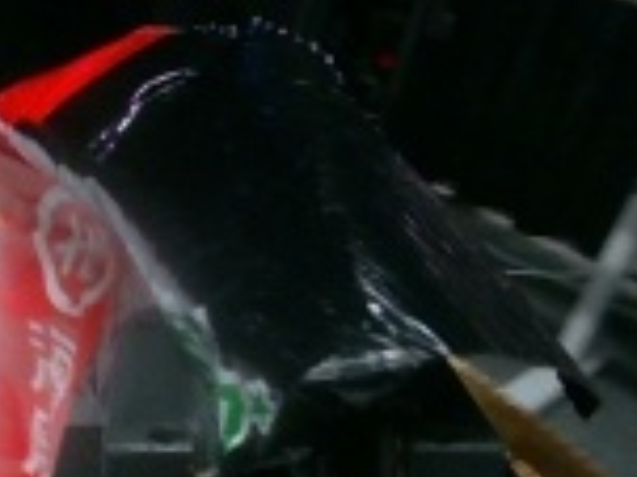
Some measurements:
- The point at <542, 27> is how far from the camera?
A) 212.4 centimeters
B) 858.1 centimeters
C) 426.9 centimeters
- A) 212.4 centimeters
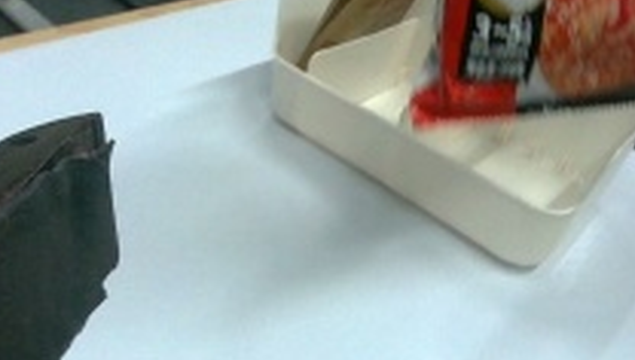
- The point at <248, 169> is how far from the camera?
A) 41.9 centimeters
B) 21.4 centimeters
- A) 41.9 centimeters
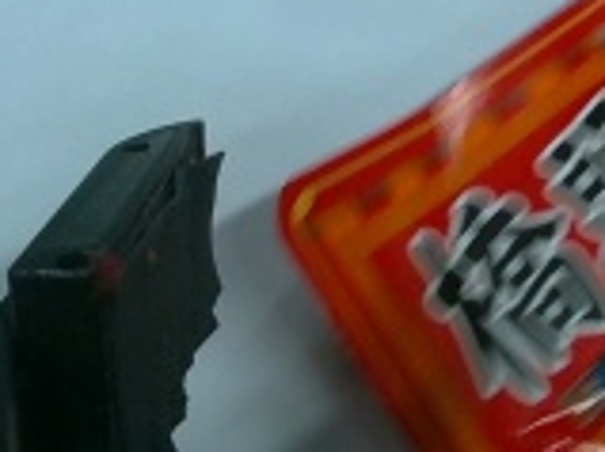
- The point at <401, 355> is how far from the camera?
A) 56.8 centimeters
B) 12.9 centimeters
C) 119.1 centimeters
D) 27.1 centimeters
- B) 12.9 centimeters
